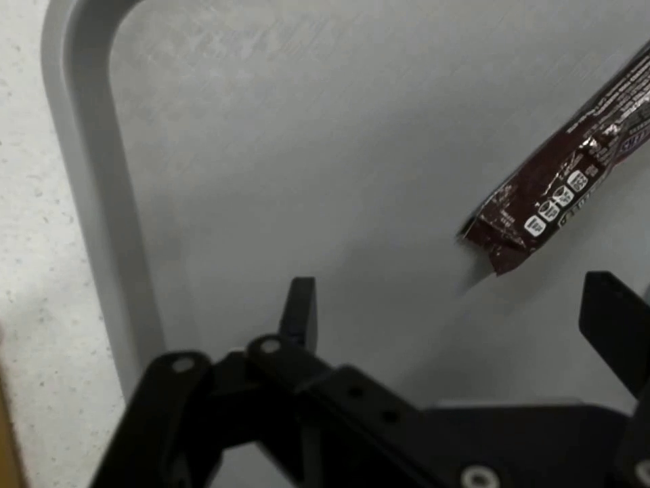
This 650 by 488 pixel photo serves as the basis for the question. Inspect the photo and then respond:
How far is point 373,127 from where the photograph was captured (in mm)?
227

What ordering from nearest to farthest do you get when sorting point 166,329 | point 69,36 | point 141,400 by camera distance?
point 141,400 < point 69,36 < point 166,329

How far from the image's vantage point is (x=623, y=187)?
0.233 metres

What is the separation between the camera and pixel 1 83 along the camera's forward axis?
226mm

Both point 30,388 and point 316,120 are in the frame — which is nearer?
point 316,120

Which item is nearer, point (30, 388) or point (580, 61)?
point (580, 61)

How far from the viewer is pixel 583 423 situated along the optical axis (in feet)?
0.281

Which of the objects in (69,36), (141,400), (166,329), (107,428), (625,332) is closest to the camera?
(141,400)

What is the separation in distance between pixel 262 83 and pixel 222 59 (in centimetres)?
1.9

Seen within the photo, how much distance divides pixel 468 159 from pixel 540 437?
0.551ft

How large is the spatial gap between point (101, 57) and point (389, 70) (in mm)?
124

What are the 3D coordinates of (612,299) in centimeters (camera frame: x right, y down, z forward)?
(8.1, 1.6, 13.5)

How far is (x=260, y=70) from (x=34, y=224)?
5.17 inches

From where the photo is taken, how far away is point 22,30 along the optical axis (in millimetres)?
219

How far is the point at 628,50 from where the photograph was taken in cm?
21.5

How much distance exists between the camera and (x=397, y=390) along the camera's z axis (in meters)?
0.269

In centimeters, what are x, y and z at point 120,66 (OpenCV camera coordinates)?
(-8.9, -7.8, 22.1)

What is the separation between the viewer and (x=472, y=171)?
233 millimetres

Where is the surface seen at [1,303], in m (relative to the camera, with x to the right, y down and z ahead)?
(-0.161, 0.029, 0.257)

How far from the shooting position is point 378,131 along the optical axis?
0.747 feet

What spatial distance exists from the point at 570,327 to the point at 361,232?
12.4 cm

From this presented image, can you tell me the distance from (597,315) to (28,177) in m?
0.244

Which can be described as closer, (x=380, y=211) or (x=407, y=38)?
(x=407, y=38)
